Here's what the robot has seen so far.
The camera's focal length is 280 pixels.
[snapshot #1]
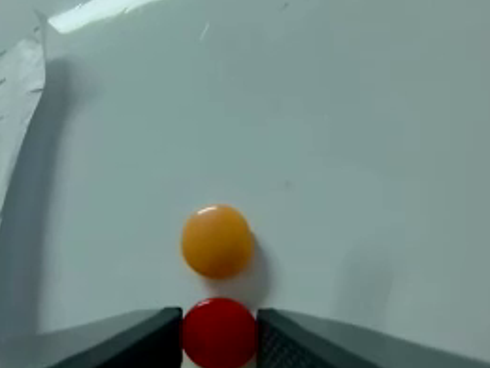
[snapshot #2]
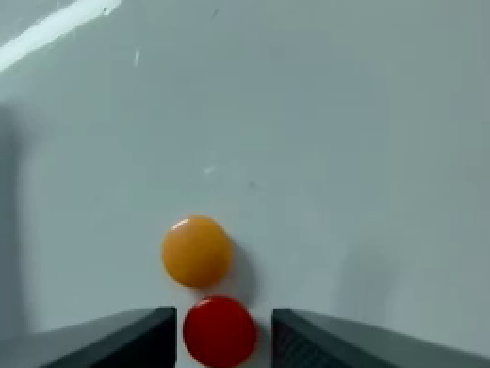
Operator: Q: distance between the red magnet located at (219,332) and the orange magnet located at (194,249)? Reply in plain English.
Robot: Measured in 3D, the distance from the red magnet located at (219,332) to the orange magnet located at (194,249) is 0.034 meters.
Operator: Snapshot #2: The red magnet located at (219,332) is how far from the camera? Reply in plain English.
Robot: The red magnet located at (219,332) appears at a camera distance of 0.102 meters.
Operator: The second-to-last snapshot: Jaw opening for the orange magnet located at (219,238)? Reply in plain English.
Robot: The span of the orange magnet located at (219,238) from edge to edge is 0.029 meters.
